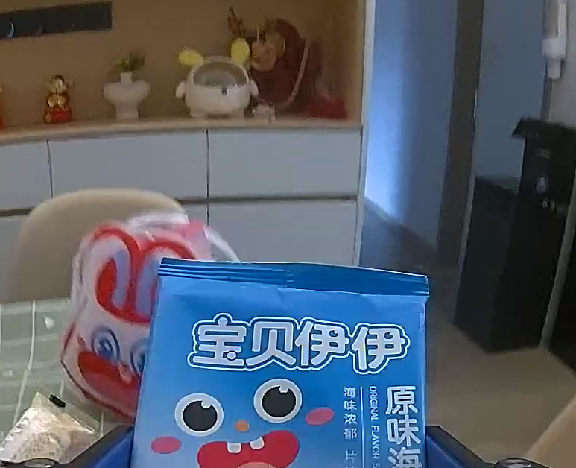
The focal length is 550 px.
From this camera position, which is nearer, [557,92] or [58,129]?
[58,129]

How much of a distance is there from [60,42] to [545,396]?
83.94 inches

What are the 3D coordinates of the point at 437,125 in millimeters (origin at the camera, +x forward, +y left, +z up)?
(3187, -879, 656)

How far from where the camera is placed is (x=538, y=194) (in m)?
2.106

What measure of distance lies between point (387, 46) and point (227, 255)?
9.480 feet

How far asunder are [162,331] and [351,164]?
4.742 feet

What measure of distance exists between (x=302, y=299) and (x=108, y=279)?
1.356 ft

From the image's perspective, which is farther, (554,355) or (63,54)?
(554,355)

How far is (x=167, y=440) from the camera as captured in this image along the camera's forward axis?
0.382 feet

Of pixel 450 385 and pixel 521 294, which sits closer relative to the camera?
pixel 450 385

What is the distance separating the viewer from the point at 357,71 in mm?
1474

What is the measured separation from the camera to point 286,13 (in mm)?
1634

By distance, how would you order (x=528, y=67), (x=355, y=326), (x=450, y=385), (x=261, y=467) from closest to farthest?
(x=261, y=467) → (x=355, y=326) → (x=450, y=385) → (x=528, y=67)

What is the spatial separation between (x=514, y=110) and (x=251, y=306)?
290.2 centimetres

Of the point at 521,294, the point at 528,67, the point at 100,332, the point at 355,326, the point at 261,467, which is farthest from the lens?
the point at 528,67

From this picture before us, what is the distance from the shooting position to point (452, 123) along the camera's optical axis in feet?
10.194

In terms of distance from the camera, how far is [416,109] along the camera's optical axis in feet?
10.649

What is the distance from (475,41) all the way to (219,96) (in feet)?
6.785

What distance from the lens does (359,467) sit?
114 millimetres

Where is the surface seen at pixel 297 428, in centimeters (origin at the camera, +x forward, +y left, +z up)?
(11.8, -0.2, -4.3)

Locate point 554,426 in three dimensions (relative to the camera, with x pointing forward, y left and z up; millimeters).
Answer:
(603, -334, -229)

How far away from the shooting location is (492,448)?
1.681m

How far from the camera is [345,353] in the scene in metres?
0.129
